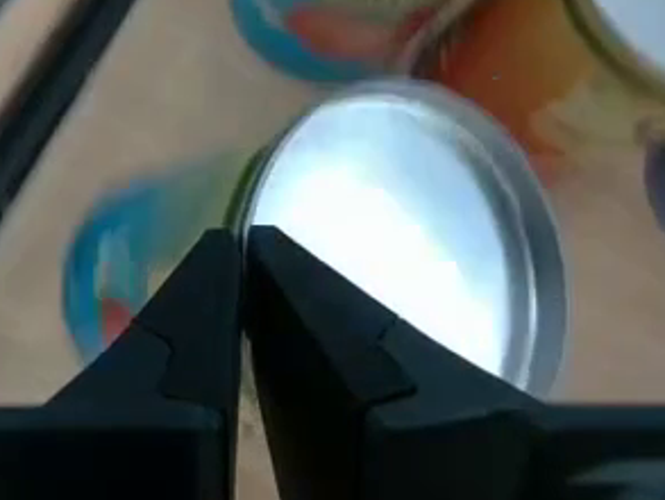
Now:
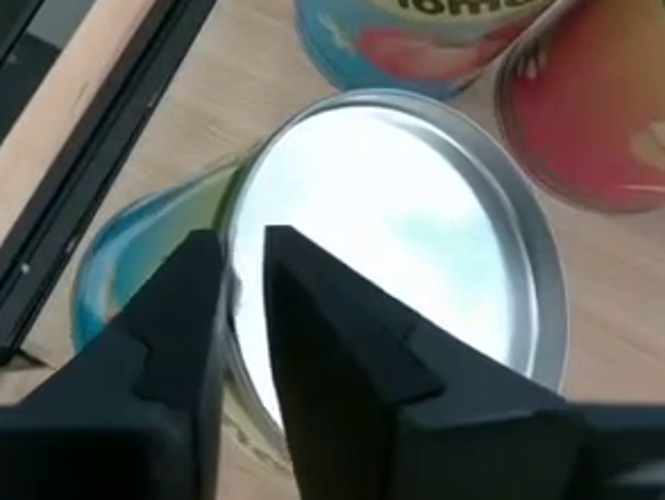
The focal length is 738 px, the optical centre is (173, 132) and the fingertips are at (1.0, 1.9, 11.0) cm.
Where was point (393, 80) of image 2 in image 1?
[322, 56]
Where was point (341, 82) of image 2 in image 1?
[271, 56]
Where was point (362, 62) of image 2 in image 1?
[291, 38]
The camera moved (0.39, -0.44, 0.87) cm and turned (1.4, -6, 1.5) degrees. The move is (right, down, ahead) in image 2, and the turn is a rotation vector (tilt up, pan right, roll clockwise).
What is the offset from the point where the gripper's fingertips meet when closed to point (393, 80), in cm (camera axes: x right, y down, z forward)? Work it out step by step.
In image 1: (322, 56)
Lens distortion: small, but the shift is too small to rely on once the turn is undone
Depth by eye ≈ 21.3 cm
Right of the camera = (x - centre x) * depth / focal length = (393 - 173) * 21.3 / 738 = 6.3 cm
Down from the camera = (y - centre y) * depth / focal length = (80 - 132) * 21.3 / 738 = -1.5 cm
From the fingertips = (right, down, depth) - fingertips = (6.3, -1.5, 21.3) - (1.0, 1.9, 11.0) = (5.3, -3.4, 10.3) cm
Between the fingers? no
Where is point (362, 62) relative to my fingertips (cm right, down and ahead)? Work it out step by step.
In image 1: (291, 38)
Lens distortion: small
Corrected for the turn = (291, 38) rotated by (-1.4, 6, -1.5) degrees = (369, 50)
Shift in y = 50 - 62 = -12 px
Pixels from centre = 50 - 132 = -82 px
Depth = (focal length * move down - pixels from centre * move ahead) / shift = (738 * (-0.44) - (-82) * 0.87) / (-12) = (-324.72 - (-71.34)) / (-12) = -253.38 / (-12) = 21.1 cm
Right of the camera = (x - centre x) * depth / focal length = (362 - 173) * 21.1 / 738 = 5.4 cm
Down from the camera = (y - centre y) * depth / focal length = (62 - 132) * 21.1 / 738 = -2.0 cm
From the fingertips = (right, down, depth) - fingertips = (5.4, -2.0, 21.1) - (1.0, 1.9, 11.0) = (4.4, -3.9, 10.1) cm
Between the fingers? no
